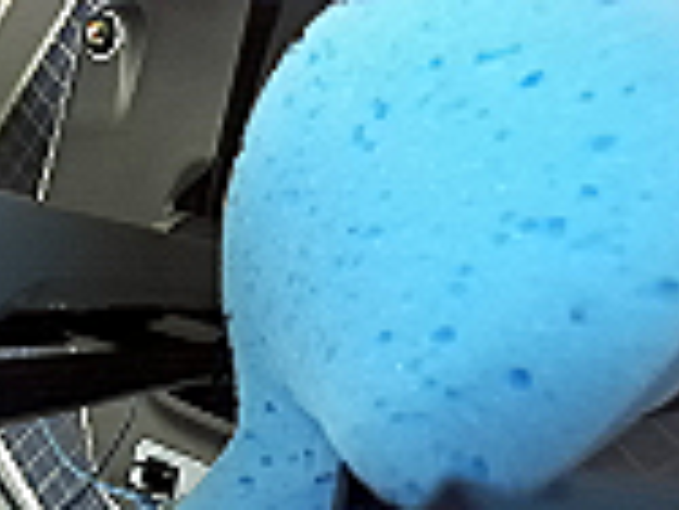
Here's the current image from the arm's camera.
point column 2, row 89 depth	946mm
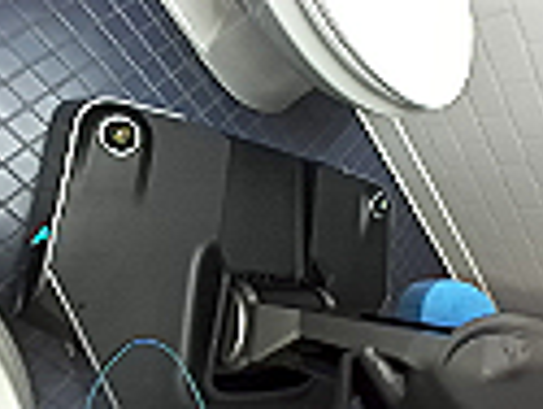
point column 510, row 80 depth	833mm
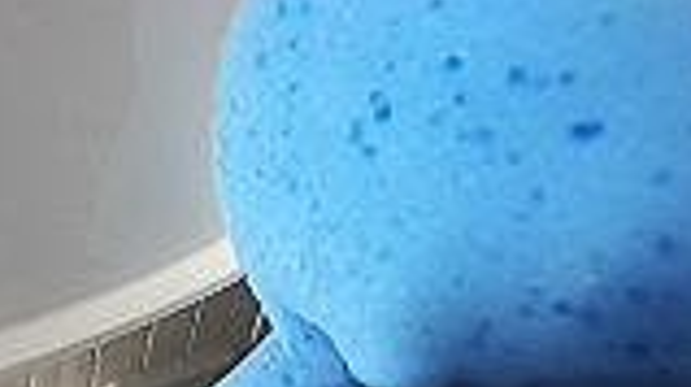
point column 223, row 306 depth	756mm
